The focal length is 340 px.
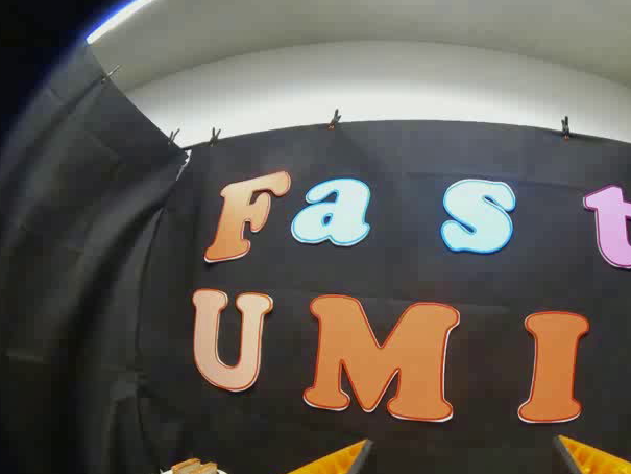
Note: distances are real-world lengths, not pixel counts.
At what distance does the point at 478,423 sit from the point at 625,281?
1.773 feet

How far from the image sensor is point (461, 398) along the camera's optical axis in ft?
1.92

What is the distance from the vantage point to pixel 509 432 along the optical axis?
0.51 metres

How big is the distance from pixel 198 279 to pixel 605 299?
1.10 meters

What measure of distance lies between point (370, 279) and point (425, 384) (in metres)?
0.30

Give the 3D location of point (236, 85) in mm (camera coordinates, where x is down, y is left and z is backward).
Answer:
(-991, 559, -1757)

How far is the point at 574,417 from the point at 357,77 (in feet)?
5.66

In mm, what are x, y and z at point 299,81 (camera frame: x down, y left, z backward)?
(-890, 169, -1585)

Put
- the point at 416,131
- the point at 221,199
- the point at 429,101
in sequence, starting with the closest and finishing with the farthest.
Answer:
the point at 416,131 < the point at 221,199 < the point at 429,101

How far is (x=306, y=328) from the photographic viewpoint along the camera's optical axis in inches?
31.15

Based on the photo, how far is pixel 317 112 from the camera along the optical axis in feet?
4.69

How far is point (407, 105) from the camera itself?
1330mm

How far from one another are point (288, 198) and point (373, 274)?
37.6cm

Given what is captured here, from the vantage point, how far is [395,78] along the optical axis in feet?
4.73

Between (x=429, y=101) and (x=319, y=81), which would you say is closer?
(x=429, y=101)

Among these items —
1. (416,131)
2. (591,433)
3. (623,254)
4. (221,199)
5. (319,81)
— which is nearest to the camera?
(591,433)

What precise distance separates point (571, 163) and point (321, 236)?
73.4 cm

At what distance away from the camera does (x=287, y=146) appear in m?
1.11

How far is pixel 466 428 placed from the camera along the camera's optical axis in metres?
0.55

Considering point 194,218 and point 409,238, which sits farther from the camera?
point 194,218

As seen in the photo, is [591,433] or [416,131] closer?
[591,433]

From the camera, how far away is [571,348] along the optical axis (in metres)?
0.54

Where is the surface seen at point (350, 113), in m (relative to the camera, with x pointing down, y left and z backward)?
(-0.601, -0.099, -1.381)
